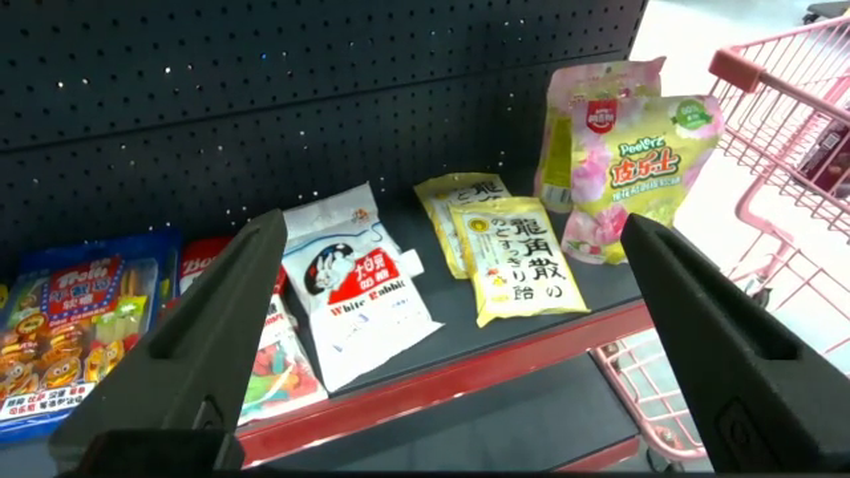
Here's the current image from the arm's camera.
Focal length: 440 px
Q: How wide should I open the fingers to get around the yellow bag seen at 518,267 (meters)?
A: 0.12 meters
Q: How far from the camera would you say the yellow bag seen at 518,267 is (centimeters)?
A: 53 centimeters
